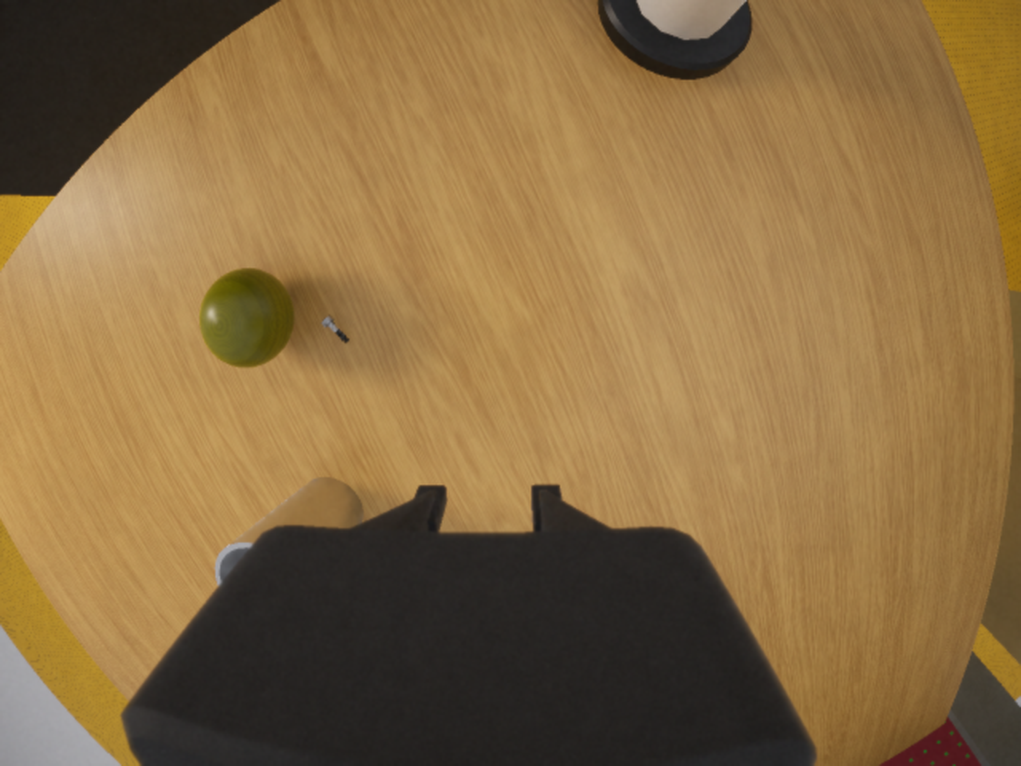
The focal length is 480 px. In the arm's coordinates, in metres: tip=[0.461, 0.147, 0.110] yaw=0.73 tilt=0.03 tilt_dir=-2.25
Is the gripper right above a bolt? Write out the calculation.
Bolt: at (334, 327)
Where the gripper would land: (505, 396)
Offset right in the picture ≈ -0.098 m
Offset up in the picture ≈ 0.043 m
Picture right, in the arm's axes = (cos(yaw), sin(yaw)) = (cos(0.73), sin(0.73)) = (0.745, 0.667)
Picture up, in the arm's axes = (-sin(yaw), cos(yaw)) = (-0.667, 0.745)
Move = offset right × picture right + offset up × picture up = -0.098 × (0.745, 0.667) + 0.043 × (-0.667, 0.745) = (-0.102, -0.033) m
Target = tip + move = (0.461, 0.147) + (-0.102, -0.033) = (0.359, 0.114) m
Length of the move = √((-0.102)² + (-0.033)²) = 0.107 m
Lined up (within 0.02 m)? 0.107 ≥ 0.02, so no
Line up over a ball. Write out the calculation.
Ball: at (246, 318)
Where the gripper would land: (505, 396)
Offset right in the picture ≈ -0.129 m
Offset up in the picture ≈ 0.057 m
Picture right, in the arm's axes = (cos(yaw), sin(yaw)) = (cos(0.73), sin(0.73)) = (0.745, 0.667)
Picture up, in the arm's axes = (-sin(yaw), cos(yaw)) = (-0.667, 0.745)
Move = offset right × picture right + offset up × picture up = -0.129 × (0.745, 0.667) + 0.057 × (-0.667, 0.745) = (-0.134, -0.044) m
Target = tip + move = (0.461, 0.147) + (-0.134, -0.044) = (0.327, 0.103) m
Length of the move = √((-0.134)² + (-0.044)²) = 0.141 m
Lined up before moving (within 0.02 m)? 0.141 ≥ 0.02, so no
